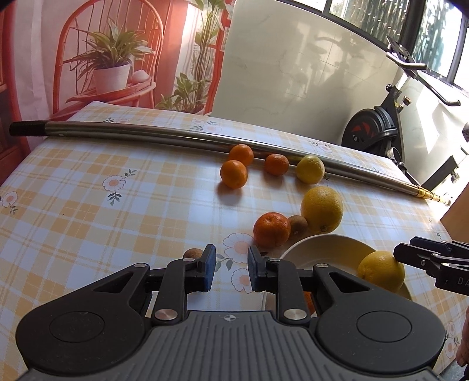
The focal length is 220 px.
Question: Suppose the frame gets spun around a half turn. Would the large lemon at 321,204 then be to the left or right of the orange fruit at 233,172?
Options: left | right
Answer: left

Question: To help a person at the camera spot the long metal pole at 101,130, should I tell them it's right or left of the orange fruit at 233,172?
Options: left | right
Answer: left

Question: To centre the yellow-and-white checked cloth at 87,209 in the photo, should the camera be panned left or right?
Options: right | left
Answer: left

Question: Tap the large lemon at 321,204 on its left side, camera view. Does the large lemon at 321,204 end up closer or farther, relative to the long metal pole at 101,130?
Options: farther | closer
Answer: farther

